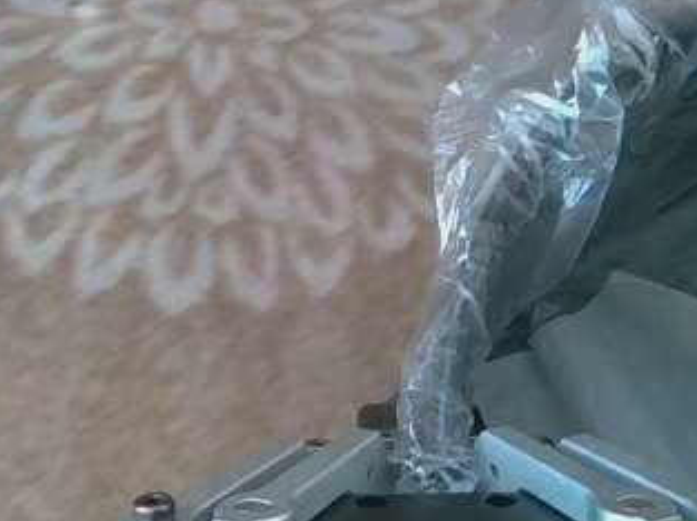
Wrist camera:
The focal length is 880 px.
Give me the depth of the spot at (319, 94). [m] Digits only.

0.587

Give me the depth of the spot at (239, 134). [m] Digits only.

0.564

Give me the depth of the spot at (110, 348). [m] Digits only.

0.491

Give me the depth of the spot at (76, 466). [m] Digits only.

0.462

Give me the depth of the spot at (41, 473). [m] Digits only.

0.458

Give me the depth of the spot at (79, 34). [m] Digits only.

0.580

